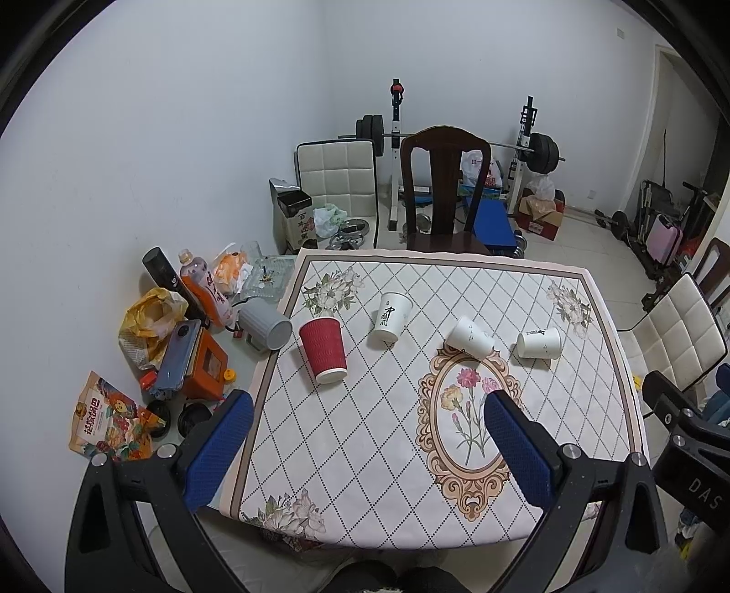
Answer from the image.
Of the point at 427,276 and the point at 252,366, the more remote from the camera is the point at 427,276.
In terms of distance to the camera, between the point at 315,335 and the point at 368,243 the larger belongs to the point at 368,243.
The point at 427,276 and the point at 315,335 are 0.343 meters apart.
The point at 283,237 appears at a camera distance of 1.264 meters.
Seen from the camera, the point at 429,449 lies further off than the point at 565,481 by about 0.388 meters.
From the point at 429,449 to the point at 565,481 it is 0.439 meters.
